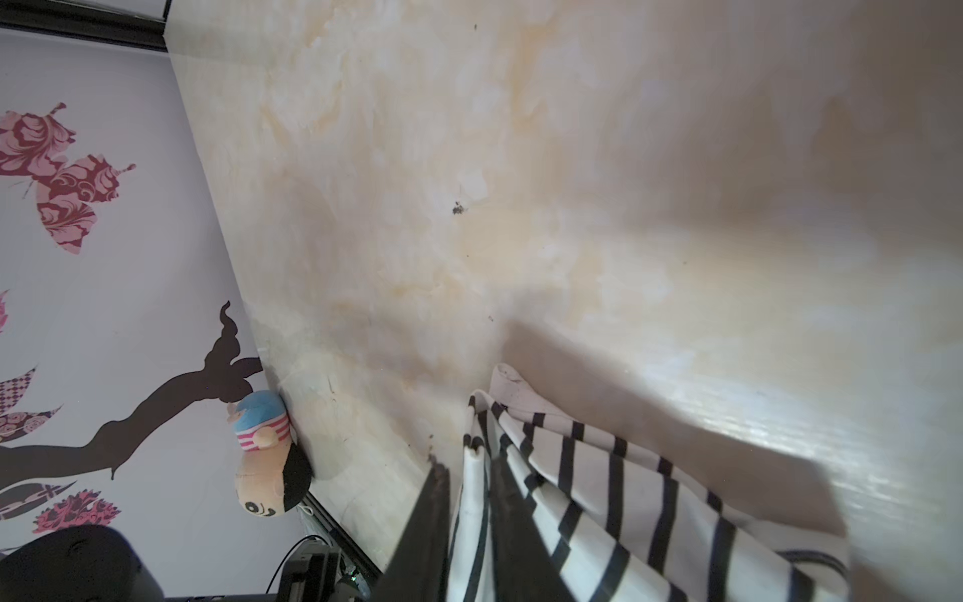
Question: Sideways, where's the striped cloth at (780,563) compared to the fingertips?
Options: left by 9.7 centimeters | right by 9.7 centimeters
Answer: right by 9.7 centimeters

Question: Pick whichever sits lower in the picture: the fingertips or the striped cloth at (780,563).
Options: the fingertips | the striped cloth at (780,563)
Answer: the striped cloth at (780,563)

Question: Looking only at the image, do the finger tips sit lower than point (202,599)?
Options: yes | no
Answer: no

